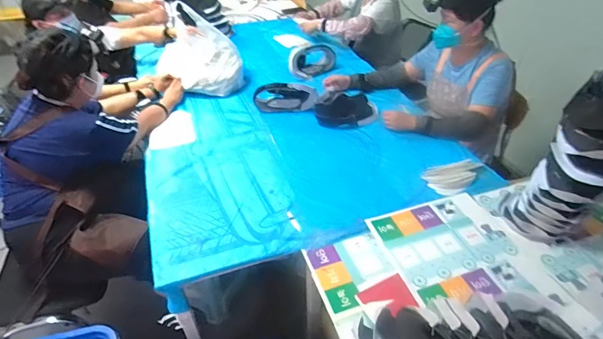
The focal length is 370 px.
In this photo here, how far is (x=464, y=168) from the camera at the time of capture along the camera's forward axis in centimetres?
136.9

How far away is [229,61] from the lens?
6.148ft

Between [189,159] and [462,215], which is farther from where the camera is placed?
[189,159]

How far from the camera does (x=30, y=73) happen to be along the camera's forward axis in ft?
4.08

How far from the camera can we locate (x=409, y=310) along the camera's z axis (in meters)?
0.85

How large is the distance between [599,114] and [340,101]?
35.71 inches

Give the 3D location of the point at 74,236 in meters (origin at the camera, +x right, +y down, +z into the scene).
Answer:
(-0.794, 0.235, 1.311)

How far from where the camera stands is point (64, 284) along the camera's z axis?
53.28 inches

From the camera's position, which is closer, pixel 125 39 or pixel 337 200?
pixel 337 200

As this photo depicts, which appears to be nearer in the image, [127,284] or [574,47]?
[574,47]

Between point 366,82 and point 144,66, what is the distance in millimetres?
1275

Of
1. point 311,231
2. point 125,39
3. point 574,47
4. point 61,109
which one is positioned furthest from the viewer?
point 125,39

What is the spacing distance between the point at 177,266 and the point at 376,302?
57.2 cm

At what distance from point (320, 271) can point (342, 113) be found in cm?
78.1

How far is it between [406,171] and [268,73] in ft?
3.36

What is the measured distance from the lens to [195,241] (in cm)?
115.5

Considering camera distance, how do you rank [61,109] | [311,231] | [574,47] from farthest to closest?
1. [574,47]
2. [61,109]
3. [311,231]

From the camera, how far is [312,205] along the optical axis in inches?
50.25

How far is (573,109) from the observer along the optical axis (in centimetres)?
100.7

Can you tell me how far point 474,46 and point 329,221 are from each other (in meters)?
1.01

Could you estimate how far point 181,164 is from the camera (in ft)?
4.76

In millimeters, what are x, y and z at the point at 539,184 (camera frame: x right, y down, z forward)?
(704, 45, 1111)

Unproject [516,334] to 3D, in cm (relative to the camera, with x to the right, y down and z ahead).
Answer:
(44.6, 34.4, 77.9)
